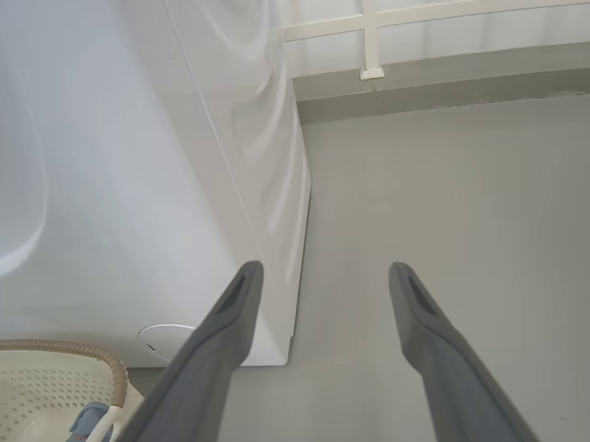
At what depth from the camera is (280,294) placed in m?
0.393

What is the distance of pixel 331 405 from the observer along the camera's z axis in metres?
0.351

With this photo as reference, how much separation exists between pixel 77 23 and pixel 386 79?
0.946 metres

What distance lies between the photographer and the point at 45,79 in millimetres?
187

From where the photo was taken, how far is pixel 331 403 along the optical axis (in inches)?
13.87

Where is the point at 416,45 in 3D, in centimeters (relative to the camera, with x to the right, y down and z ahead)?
(37.7, -54.2, 100.6)

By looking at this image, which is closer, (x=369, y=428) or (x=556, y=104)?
(x=369, y=428)

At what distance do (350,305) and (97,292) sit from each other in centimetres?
31.2

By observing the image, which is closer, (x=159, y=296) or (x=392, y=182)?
(x=159, y=296)

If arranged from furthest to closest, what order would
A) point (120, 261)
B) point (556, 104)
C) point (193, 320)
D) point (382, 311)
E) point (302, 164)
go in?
point (556, 104), point (302, 164), point (382, 311), point (193, 320), point (120, 261)

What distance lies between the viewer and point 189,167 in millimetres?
216

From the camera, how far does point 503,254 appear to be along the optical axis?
0.468 m

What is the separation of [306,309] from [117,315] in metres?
0.245

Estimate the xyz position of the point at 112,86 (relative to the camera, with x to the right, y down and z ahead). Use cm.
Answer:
(-9.8, -7.2, 18.6)

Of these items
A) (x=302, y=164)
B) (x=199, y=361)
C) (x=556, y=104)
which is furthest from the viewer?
(x=556, y=104)

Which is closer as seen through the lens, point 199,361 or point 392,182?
point 199,361

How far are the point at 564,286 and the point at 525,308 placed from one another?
0.069 metres

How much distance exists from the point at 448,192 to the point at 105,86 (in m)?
0.591

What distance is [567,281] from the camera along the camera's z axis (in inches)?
15.99

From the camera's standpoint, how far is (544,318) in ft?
1.215

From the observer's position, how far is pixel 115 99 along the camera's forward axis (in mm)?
190

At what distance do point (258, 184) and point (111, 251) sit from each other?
150mm

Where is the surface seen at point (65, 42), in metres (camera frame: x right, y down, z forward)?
(-0.115, -0.090, 0.174)
